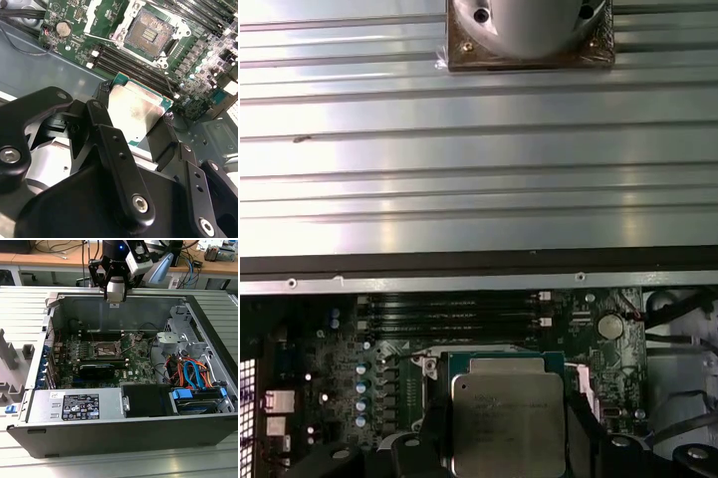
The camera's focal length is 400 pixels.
Question: Do you think the surface at (351, 258) or the cpu at pixel (508, 419) is closer to the camera?
a: the surface at (351, 258) b: the cpu at pixel (508, 419)
Answer: b

Question: whats closer to the camera the surface at (602, 416) or the surface at (521, 270)
a: the surface at (602, 416) b: the surface at (521, 270)
Answer: b

Question: What is the true 3D distance from the surface at (351, 258) to the surface at (368, 186)?
a: 4.0 inches b: 2.1 inches c: 14.4 inches d: 7.6 inches
Answer: d

Question: Please identify which of the surface at (675, 247) and the surface at (368, 186) is nearest the camera.
a: the surface at (675, 247) b: the surface at (368, 186)
Answer: a

Question: I need the actual distance from the surface at (675, 247) to the cpu at pixel (508, 419), not the on-screen one.
a: 8.6 inches b: 4.3 inches c: 2.2 inches
Answer: b

Question: How far from the camera would you say the surface at (374, 357) is?
a: 12.9 inches b: 51.9 inches c: 25.9 inches d: 104.0 inches
Answer: a

Question: what depth is the surface at (614, 182) at
a: 14.1 inches b: 6.6 inches
Answer: a

